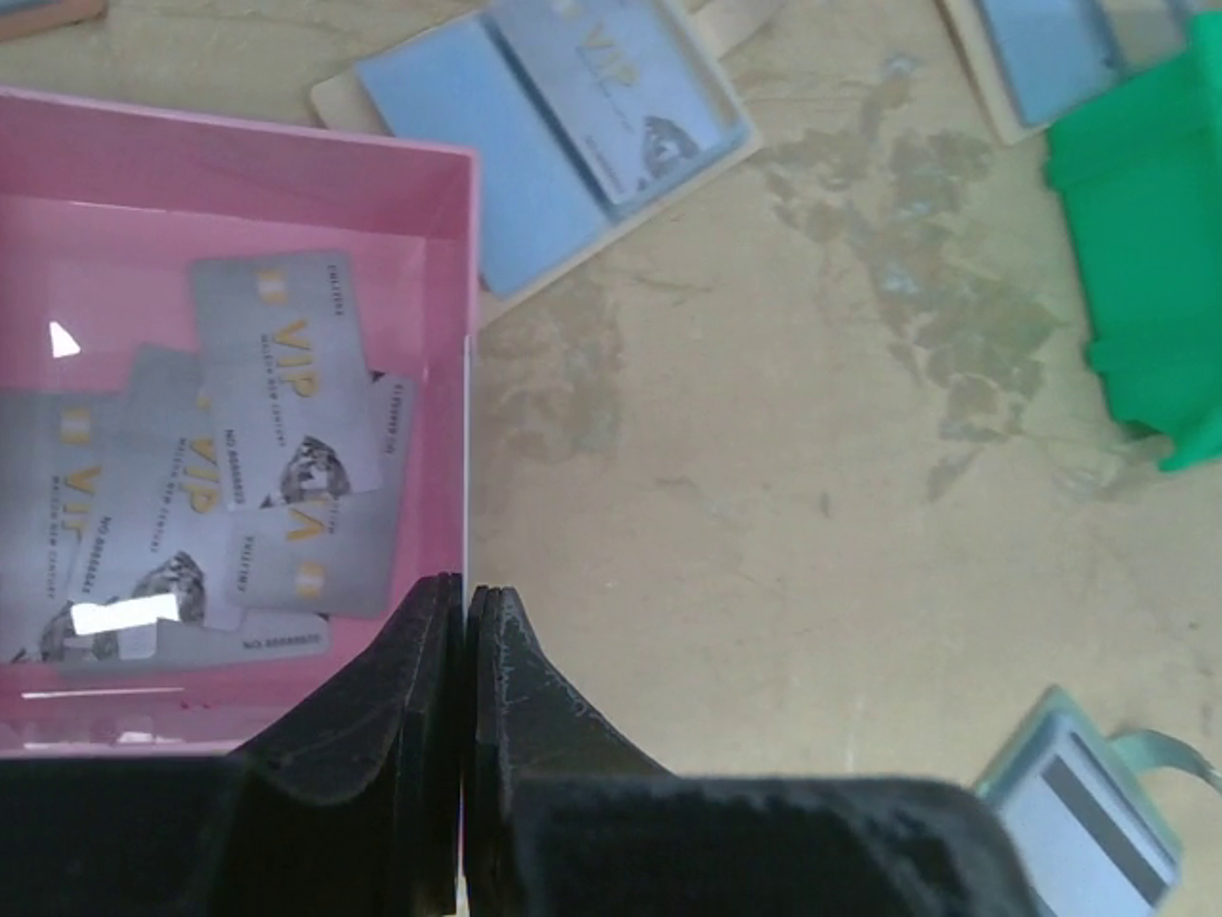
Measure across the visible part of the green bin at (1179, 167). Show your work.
Physical size ~ 17.2 cm
Edges: (1179, 58), (1179, 469)
Size in pixels = 469 - 58 = 411 px
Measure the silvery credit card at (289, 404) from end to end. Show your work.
Physical size ~ 8.5 cm
Edges: (268, 256), (304, 500)
Size in pixels = sqrt((304 - 268)**2 + (500 - 256)**2) = 247 px
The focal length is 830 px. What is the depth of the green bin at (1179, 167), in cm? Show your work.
Distance = focal length * physical size / size in pixels = 830 * 17.2 / 411 = 34.7 cm
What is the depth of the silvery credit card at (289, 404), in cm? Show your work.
Distance = focal length * physical size / size in pixels = 830 * 8.5 / 247 = 28.6 cm
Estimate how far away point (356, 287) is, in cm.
29.3
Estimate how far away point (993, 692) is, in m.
0.363
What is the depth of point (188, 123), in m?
0.218
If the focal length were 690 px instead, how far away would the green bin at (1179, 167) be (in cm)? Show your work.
Distance = focal length * physical size / size in pixels = 690 * 17.2 / 411 = 28.9 cm
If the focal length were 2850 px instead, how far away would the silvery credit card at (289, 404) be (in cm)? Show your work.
Distance = focal length * physical size / size in pixels = 2850 * 8.5 / 247 = 98.1 cm
